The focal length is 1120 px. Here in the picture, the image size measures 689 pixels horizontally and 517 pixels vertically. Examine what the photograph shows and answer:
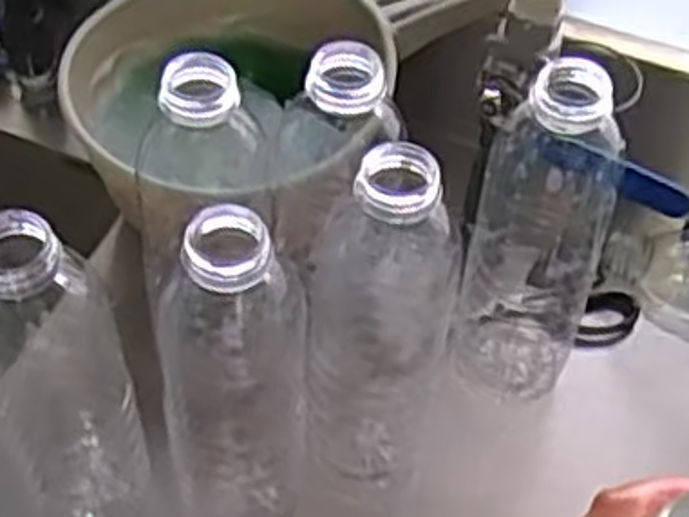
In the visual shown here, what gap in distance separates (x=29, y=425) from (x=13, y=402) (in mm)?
16

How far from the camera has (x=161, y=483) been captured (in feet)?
1.836

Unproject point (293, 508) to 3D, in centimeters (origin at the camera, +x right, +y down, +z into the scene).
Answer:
(-2.5, 12.5, 55.8)

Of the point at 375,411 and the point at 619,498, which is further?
the point at 375,411

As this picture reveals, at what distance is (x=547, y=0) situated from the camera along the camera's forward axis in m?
0.533

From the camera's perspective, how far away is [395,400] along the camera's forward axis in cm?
58.3

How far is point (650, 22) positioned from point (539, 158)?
0.286m

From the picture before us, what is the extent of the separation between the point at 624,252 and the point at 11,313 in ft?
1.182

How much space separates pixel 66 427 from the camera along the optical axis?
1.726 ft

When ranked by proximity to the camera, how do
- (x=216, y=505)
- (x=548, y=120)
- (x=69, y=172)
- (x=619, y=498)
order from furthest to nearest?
(x=69, y=172) → (x=216, y=505) → (x=548, y=120) → (x=619, y=498)

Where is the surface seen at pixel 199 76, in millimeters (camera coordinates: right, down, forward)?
(-60, -75, 464)

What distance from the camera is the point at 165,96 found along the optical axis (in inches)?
17.96

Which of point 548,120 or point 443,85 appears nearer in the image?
point 548,120

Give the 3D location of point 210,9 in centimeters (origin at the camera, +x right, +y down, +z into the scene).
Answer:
(-8.0, -14.9, 67.2)

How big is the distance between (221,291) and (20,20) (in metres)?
0.374

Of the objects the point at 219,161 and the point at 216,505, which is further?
the point at 216,505

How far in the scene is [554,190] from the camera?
0.487 meters

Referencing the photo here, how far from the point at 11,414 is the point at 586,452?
33.0 centimetres

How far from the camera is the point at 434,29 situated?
0.628m

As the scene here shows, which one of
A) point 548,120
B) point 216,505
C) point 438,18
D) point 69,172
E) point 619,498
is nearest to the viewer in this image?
point 619,498

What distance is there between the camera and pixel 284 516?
1.831 ft

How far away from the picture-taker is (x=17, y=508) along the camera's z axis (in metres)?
0.546

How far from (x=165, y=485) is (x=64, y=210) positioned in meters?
0.210
